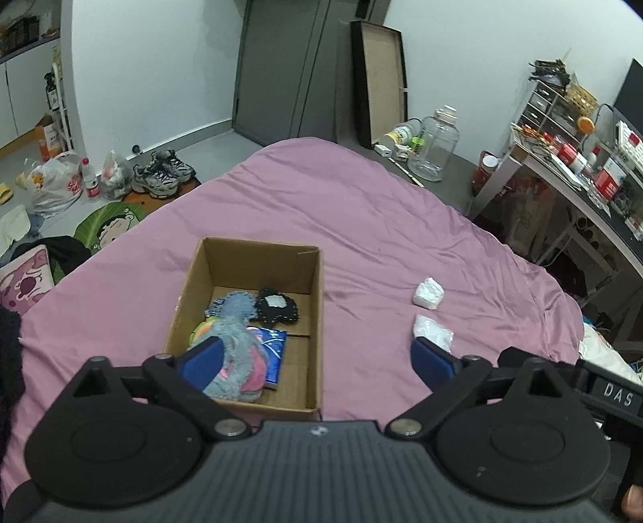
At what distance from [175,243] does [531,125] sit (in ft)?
3.305

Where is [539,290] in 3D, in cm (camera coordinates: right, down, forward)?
(50.5, 5.1, 54.5)

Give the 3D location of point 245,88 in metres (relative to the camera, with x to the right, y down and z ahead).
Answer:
(-0.415, -1.023, 1.450)

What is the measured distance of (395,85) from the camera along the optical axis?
0.940 meters

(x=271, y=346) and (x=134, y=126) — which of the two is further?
(x=134, y=126)

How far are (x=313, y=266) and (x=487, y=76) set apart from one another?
3.282 feet

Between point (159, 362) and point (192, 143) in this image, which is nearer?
point (159, 362)

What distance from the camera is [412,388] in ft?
1.180

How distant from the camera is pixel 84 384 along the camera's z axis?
6.7 centimetres

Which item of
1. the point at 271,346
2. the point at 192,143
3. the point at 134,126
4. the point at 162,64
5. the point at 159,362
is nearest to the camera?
the point at 159,362

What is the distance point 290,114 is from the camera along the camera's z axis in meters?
1.393

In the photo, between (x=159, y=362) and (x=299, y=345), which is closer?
(x=159, y=362)

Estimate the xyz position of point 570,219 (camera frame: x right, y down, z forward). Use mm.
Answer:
(852, -164, 732)

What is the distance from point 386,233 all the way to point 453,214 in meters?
0.215

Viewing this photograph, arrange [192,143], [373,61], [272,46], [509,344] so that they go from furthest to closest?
1. [192,143]
2. [272,46]
3. [373,61]
4. [509,344]

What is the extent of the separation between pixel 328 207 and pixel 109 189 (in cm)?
107.1

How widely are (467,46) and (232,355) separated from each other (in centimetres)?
117.9

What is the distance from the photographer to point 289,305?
39.8 centimetres

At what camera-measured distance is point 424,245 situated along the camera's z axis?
1.857ft

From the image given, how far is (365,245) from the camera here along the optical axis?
530mm

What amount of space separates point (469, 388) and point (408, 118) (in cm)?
122.2

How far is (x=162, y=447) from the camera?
4.7 cm

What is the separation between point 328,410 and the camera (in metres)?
0.326
